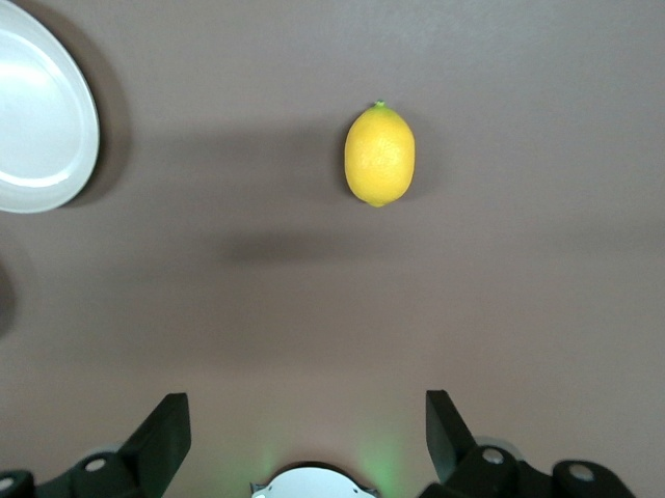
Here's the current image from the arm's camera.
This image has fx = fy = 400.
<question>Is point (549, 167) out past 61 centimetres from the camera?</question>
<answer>Nope</answer>
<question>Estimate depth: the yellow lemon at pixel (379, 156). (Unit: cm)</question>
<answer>33.8 centimetres from the camera.</answer>
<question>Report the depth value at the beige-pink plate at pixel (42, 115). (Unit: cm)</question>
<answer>Roughly 39.1 centimetres.</answer>
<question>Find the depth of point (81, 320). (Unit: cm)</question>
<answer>49.7 centimetres.</answer>
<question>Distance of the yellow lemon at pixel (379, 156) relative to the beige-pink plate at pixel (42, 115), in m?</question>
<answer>Around 0.334 metres.</answer>
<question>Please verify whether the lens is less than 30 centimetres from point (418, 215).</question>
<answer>Nope</answer>
